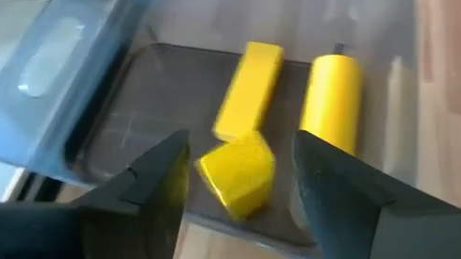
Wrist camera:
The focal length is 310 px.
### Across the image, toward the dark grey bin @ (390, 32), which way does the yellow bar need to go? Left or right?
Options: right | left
right

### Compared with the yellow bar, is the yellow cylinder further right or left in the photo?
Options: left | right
right

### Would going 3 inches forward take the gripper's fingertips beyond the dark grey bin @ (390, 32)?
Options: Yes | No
Yes

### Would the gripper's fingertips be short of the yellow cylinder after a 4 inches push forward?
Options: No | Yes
No

